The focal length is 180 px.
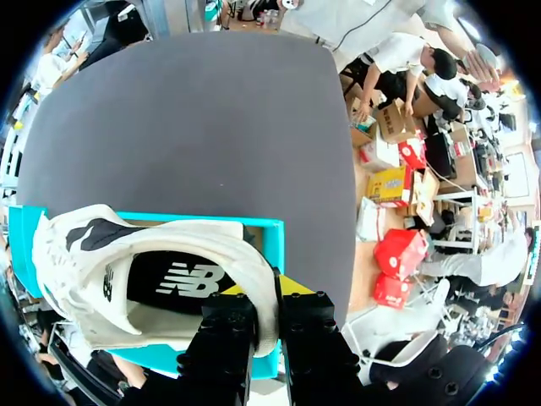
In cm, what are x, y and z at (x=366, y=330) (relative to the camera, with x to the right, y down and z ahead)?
(87.6, 110.6, 114.5)

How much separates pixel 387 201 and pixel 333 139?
0.92 metres

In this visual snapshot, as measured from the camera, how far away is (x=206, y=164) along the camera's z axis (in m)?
0.36

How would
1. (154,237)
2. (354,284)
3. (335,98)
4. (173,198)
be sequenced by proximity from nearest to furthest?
(154,237) → (173,198) → (335,98) → (354,284)

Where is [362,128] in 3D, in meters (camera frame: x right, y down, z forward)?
(0.715, -0.598, 1.143)

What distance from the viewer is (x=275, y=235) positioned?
254 millimetres

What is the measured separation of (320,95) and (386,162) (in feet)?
3.23

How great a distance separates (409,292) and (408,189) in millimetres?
890

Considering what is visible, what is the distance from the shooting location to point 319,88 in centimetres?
42.4

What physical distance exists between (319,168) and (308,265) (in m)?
0.23

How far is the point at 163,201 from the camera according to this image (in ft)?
1.10

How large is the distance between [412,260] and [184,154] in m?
1.59

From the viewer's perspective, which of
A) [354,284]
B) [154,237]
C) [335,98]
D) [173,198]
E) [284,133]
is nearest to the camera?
[154,237]

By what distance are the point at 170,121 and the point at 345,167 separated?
1.470 feet

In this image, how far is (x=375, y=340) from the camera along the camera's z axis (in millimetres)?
1140

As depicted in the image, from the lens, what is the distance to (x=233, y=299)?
0.08 metres

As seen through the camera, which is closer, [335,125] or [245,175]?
[245,175]

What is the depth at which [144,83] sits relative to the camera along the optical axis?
0.33 m

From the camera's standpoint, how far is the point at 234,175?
0.37 m

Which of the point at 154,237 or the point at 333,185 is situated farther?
the point at 333,185

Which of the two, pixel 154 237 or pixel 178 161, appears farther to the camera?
pixel 178 161

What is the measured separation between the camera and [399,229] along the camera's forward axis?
1.24 meters

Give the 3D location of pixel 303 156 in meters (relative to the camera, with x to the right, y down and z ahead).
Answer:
(0.079, -0.118, 0.398)
